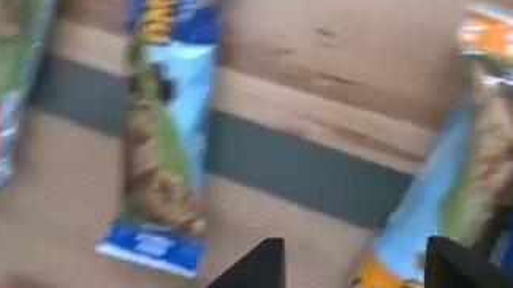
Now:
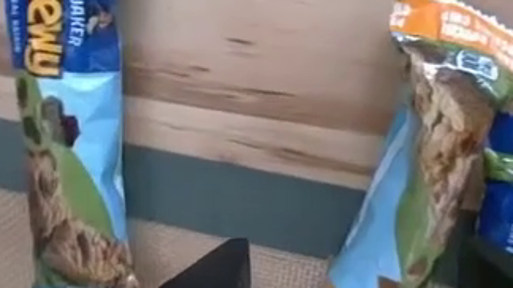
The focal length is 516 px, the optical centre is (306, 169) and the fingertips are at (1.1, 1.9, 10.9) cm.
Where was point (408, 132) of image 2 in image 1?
[462, 133]
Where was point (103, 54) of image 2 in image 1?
[206, 29]
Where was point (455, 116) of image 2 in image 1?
[506, 126]
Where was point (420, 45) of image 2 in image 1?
[484, 59]
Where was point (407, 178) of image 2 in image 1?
[455, 172]
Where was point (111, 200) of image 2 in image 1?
[194, 155]
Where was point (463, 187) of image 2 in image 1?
[503, 186]
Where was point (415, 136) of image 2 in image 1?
[467, 138]
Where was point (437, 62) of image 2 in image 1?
[498, 77]
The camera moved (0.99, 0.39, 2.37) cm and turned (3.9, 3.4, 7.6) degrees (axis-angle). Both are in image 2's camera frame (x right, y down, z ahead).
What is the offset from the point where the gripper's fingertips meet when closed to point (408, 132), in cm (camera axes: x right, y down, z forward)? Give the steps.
Match in image 1: (462, 133)
Lens distortion: small
Without the rotation = (462, 133) rotated by (-3.9, -3.4, -7.6) degrees = (425, 150)
Parallax in y = 150 − 132 = 18 px
Pixels from centre = 150 − 169 = -19 px
Depth = (focal length × move down − pixels from centre × move ahead) ÷ parallax = (516 × 0.39 − (-19) × 2.37) ÷ 18 = (201.24 − (-45.03)) ÷ 18 = 246.27 ÷ 18 = 13.7 cm
Right of the camera = (x − centre x) × depth ÷ focal length = (408 − 306) × 13.7 ÷ 516 = 2.7 cm
Down from the camera = (y − centre y) × depth ÷ focal length = (132 − 169) × 13.7 ÷ 516 = -1.0 cm
From the fingertips = (right, down, depth) − fingertips = (2.7, -1.0, 13.7) − (1.1, 1.9, 10.9) = (1.6, -2.9, 2.8) cm
Between the fingers? no
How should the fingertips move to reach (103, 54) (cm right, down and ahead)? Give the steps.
Match in image 1: (206, 29)
Lens distortion: small
Without the rotation = (206, 29) rotated by (-3.9, -3.4, -7.6) degrees = (160, 81)
Parallax in x = 160 − 103 = 57 px
Pixels from centre = 160 − 306 = -146 px
Depth = (focal length × move right − pixels from centre × move ahead) ÷ parallax = (516 × 0.99 − (-146) × 2.37) ÷ 57 = (510.84 − (-346.02)) ÷ 57 = 856.86 ÷ 57 = 15.0 cm
Right of the camera = (x − centre x) × depth ÷ focal length = (103 − 306) × 15.0 ÷ 516 = -5.9 cm
Down from the camera = (y − centre y) × depth ÷ focal length = (54 − 169) × 15.0 ÷ 516 = -3.3 cm
From the fingertips = (right, down, depth) − fingertips = (-5.9, -3.3, 15.0) − (1.1, 1.9, 10.9) = (-7.0, -5.2, 4.1) cm
Between the fingers? no
